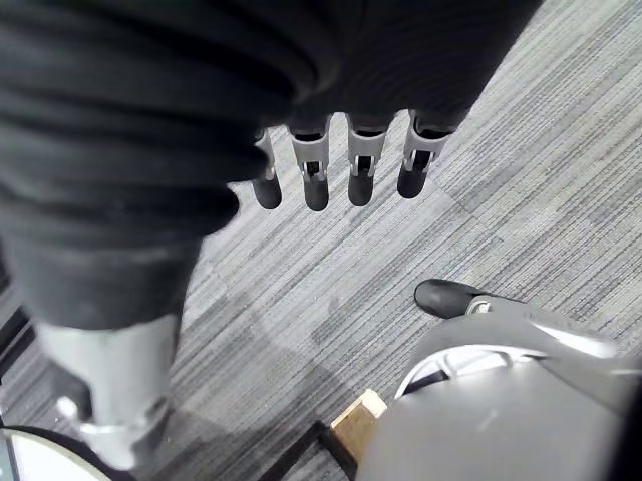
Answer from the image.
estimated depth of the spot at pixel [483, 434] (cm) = 12.4
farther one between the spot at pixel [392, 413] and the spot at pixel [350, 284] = spot at pixel [350, 284]
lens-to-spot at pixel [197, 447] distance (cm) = 65.0
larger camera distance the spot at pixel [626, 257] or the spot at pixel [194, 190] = spot at pixel [626, 257]
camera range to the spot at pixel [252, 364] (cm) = 65.6
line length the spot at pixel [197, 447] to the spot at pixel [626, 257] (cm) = 88.8
